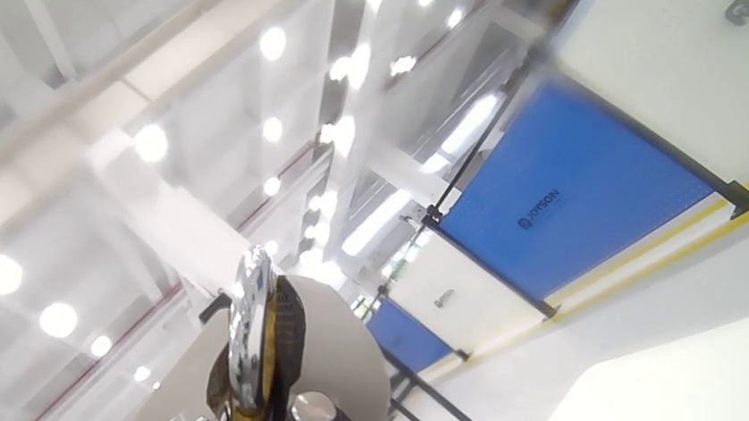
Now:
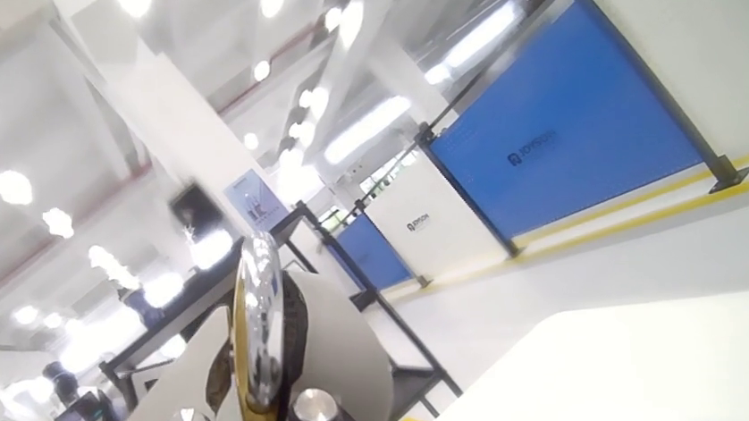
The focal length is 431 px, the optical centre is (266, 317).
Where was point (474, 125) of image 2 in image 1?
[478, 198]
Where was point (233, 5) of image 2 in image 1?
[239, 138]
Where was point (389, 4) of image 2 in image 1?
[377, 112]
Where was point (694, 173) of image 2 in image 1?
[709, 204]
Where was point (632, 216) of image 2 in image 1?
[660, 256]
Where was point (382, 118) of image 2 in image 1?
[389, 209]
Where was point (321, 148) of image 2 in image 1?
[338, 244]
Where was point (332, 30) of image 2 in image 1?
[329, 143]
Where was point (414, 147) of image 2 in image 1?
[424, 228]
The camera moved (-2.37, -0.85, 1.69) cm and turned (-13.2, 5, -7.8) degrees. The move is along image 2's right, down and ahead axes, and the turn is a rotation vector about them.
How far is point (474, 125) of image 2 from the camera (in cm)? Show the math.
In image 1: (478, 198)
Lens distortion: small
Without the rotation = (478, 198) rotated by (13.2, -5, 7.8) degrees = (470, 120)
Shift in y = 120 - 125 = -5 px, too small to triangulate
Depth by eye ~ 258.4 cm
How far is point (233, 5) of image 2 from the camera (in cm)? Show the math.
In image 1: (239, 138)
Lens distortion: too large to triangulate
Depth by eye ~ 364.6 cm
